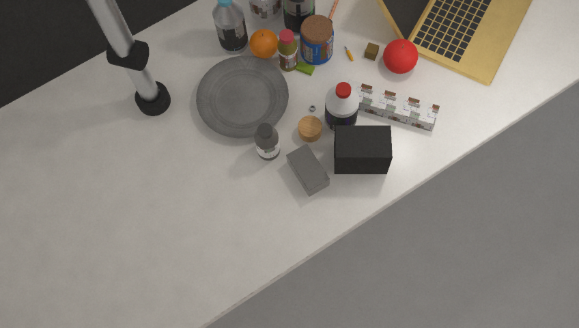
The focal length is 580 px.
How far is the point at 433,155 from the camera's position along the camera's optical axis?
1211mm

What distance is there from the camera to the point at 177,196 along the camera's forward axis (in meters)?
1.20

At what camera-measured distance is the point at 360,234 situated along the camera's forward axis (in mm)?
1973

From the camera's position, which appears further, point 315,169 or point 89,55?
point 89,55

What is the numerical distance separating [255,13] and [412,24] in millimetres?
357

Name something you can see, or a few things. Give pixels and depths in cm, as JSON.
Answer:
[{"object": "cube", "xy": [371, 51], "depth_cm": 127.9}, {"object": "block", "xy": [305, 68], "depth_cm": 128.6}, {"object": "box", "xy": [308, 170], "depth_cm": 116.6}, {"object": "cylinder", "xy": [310, 128], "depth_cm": 121.2}]

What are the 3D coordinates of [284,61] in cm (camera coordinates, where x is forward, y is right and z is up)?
(125.8, -1.1, 22.3)

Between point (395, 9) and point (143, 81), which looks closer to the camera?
point (143, 81)

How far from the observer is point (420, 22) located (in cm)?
131.7

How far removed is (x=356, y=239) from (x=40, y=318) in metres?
1.10

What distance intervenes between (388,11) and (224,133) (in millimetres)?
435

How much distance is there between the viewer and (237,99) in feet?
4.17

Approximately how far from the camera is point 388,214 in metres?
1.99

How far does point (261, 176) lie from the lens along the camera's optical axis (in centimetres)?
120.8

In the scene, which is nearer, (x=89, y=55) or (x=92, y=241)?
(x=92, y=241)

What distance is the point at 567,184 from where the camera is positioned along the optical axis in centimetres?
201.0

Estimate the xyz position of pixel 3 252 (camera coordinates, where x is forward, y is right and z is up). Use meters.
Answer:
(1.170, -0.578, -0.179)

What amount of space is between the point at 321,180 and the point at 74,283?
528 mm
